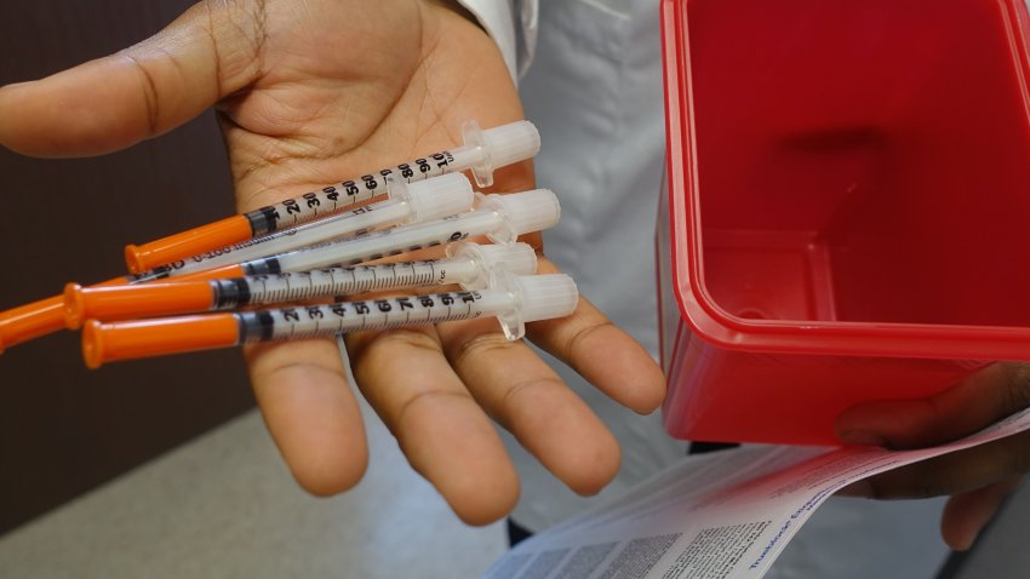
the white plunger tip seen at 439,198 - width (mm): 11
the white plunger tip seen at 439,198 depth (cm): 35.6
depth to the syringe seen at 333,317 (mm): 318
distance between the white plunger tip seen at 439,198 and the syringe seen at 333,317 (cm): 5.4
